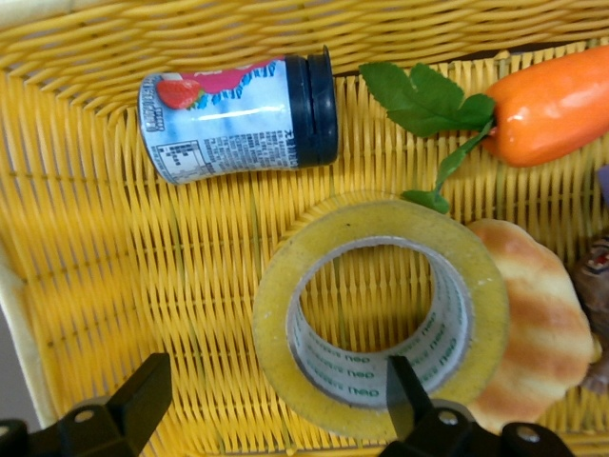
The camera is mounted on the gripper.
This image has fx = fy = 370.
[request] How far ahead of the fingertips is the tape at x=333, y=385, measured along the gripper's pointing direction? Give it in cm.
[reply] 1.1 centimeters in the pointing direction.
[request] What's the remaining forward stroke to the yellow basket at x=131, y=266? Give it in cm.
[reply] Looks like 5.1 centimeters.
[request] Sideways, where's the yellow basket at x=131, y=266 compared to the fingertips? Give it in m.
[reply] Around 0.089 meters left.
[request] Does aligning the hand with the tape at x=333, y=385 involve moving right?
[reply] yes
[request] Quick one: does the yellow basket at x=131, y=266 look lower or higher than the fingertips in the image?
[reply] The yellow basket at x=131, y=266 is higher in the image.
